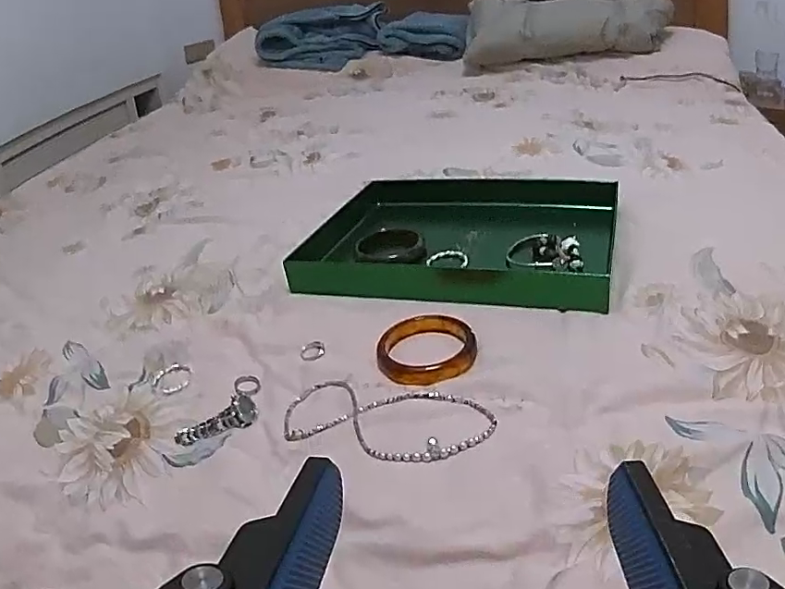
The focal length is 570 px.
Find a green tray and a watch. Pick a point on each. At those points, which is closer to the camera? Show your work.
Green tray: pixel (451, 286), depth ≈ 48.4 cm
Watch: pixel (220, 421), depth ≈ 38.5 cm
Comparison: 38.5 < 48.4
Answer: watch
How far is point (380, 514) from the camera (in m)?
0.311
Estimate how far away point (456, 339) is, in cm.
44.7
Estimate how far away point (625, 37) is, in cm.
129.2
